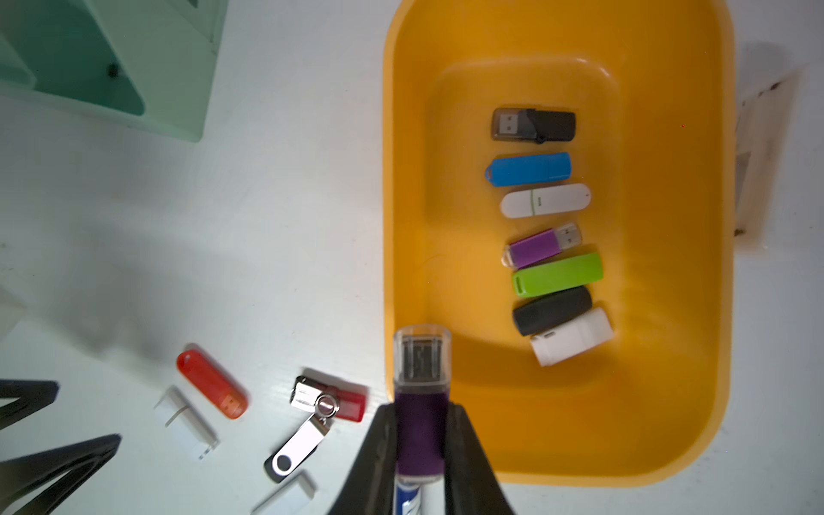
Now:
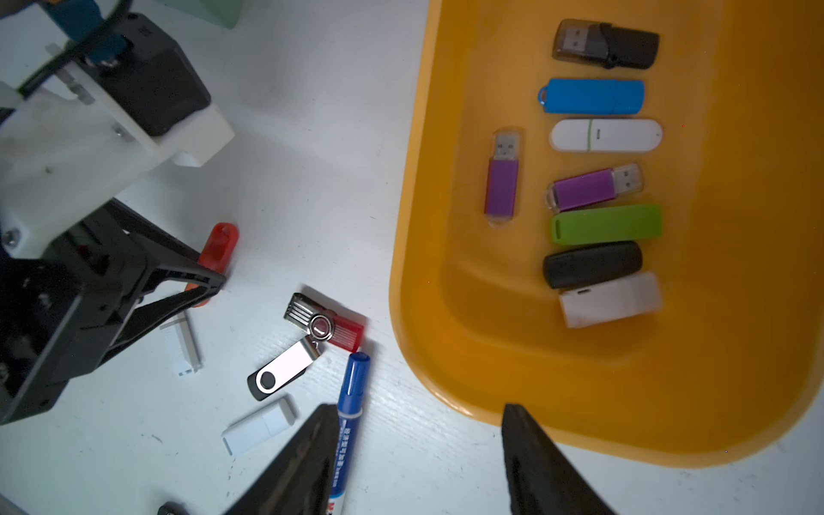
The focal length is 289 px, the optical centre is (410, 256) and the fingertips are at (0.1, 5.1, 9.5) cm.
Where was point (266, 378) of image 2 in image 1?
[281, 461]
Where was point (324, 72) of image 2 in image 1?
[293, 171]
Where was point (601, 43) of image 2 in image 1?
[530, 126]
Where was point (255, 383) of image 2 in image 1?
[271, 467]
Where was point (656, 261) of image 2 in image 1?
[603, 299]
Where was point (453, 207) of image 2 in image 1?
[428, 276]
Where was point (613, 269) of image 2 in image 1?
[569, 311]
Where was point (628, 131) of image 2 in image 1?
[563, 195]
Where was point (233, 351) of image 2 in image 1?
[245, 439]
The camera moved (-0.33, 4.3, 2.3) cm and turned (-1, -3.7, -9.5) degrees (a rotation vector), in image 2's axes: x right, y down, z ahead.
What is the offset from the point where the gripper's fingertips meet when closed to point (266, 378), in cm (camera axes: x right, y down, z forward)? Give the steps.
In image 1: (281, 461)
Lens distortion: small, but non-square pixels can throw off triangulation
Depth by eye ≈ 20.2 cm
Right of the camera ≈ -10.1 cm
Down from the camera ≈ 8.0 cm
Offset = (right, down, depth) − fingertips = (-10.1, 8.0, 20.2) − (0.1, 5.1, 9.5) = (-10.2, 2.9, 10.7) cm
Would closing now pinch that exact spot? no
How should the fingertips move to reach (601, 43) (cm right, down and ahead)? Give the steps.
In image 1: (530, 126)
Lens distortion: small
With the camera's turn undone = (530, 126) rotated by (1, 3.7, 9.5) degrees = (575, 140)
Disparity in y = 140 − 43 = 97 px
Pixels from centre = 140 − 256 = -116 px
Depth = (focal length × move down − pixels from centre × move ahead) ÷ disparity = (289 × 4.3 − (-116) × 2.3) ÷ 97 = (1242.7 − (-266.8)) ÷ 97 = 1509.5 ÷ 97 = 15.6 cm
Right of the camera ≈ 10.3 cm
Down from the camera ≈ -10.7 cm
Offset = (right, down, depth) − fingertips = (10.3, -10.7, 15.6) − (0.1, 5.1, 9.5) = (10.2, -15.8, 6.1) cm
Would closing now pinch that exact spot? no
